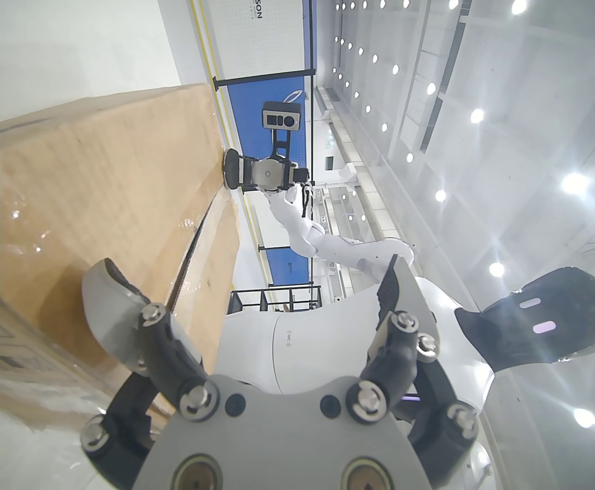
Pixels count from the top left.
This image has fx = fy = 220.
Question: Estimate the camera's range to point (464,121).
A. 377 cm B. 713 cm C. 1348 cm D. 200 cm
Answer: A

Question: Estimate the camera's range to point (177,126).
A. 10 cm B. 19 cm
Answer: B

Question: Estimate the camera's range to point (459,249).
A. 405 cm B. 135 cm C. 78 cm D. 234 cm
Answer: A

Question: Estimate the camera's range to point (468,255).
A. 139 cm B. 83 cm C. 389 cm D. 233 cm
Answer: C

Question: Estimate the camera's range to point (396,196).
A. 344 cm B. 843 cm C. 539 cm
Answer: C

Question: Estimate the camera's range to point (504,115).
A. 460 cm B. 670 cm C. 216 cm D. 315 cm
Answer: D

